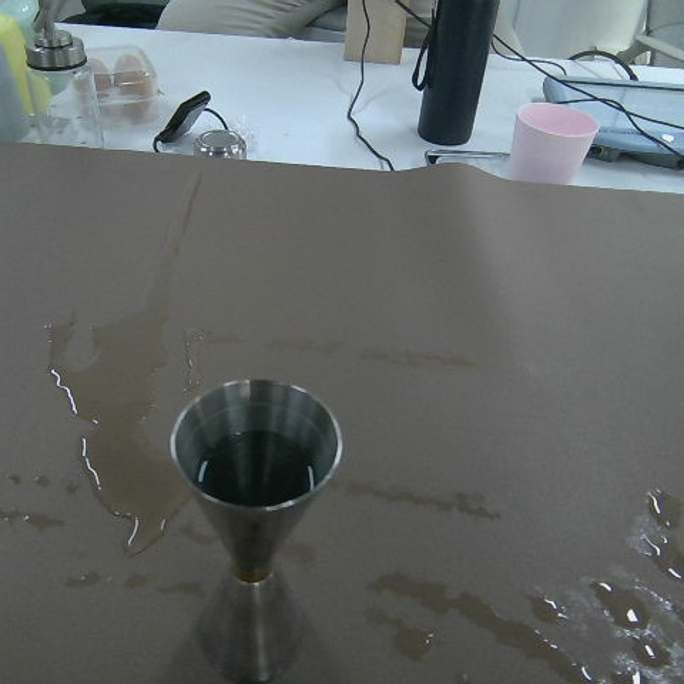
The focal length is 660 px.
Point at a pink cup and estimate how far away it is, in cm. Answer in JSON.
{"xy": [555, 134], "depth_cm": 59.6}
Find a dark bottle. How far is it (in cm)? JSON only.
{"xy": [459, 36], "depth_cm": 77.3}
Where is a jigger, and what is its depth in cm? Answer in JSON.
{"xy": [257, 442], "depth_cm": 20.6}
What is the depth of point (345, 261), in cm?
46.2
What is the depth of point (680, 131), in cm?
84.5
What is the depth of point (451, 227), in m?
0.50
